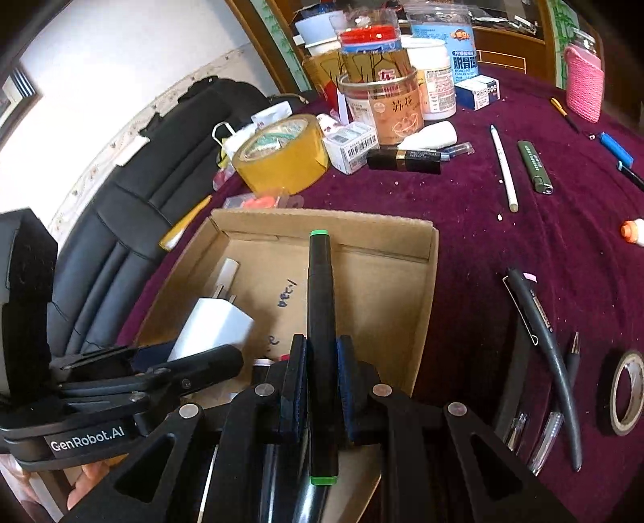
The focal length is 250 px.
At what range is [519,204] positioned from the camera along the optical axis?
0.151m

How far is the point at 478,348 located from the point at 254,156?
28.0 cm

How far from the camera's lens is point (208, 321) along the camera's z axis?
0.146 m

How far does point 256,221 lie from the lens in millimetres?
204

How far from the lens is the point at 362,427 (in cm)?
6.5

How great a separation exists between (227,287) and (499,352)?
214 mm

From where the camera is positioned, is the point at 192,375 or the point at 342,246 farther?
the point at 342,246

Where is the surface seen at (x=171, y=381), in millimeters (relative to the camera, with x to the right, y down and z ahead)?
(-68, 48, 92)

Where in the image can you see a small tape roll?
[626, 391]

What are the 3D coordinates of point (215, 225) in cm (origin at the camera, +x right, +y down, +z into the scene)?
(-10.4, -5.2, 23.2)

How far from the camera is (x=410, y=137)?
0.211 m

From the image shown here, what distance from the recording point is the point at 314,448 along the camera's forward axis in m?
0.091

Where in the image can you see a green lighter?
[533,165]

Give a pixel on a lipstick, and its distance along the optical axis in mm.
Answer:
(402, 159), 204 mm

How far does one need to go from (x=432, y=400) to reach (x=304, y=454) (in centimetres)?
7.7

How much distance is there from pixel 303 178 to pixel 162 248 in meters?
0.897

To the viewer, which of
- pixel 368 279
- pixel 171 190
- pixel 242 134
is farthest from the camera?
pixel 171 190

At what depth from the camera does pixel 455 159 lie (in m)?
0.201

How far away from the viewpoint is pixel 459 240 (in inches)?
6.33

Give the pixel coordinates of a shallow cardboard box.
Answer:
(427, 258)

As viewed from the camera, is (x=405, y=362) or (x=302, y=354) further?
(x=405, y=362)
